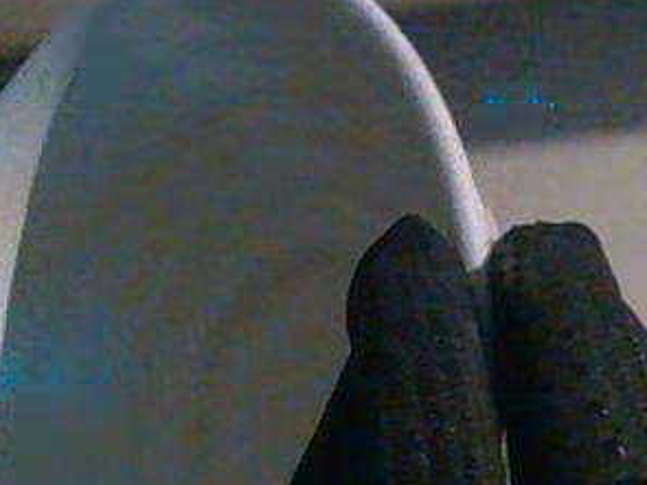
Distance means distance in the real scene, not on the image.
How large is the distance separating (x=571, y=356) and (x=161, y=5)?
12.4 centimetres

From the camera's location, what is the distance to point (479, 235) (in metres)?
0.091

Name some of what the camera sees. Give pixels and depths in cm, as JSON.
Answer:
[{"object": "white bowl", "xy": [139, 387], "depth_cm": 19.9}]

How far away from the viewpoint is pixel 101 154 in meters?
0.196

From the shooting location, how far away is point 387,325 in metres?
0.076

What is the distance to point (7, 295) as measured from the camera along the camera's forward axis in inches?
7.89

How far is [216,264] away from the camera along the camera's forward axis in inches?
7.62

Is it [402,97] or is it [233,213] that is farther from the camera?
[233,213]

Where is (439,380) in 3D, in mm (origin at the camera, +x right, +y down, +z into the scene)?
(9, 11, 69)

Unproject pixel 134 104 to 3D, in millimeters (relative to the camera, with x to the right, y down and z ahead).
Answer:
(-39, -29, 189)

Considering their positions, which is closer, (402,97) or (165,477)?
(402,97)

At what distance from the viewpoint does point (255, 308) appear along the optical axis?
0.187 metres

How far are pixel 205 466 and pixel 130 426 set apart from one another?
0.067ft

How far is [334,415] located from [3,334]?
0.147m

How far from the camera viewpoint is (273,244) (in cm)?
18.5

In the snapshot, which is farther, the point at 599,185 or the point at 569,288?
the point at 599,185

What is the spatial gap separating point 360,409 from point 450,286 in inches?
0.67

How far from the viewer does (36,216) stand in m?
0.199
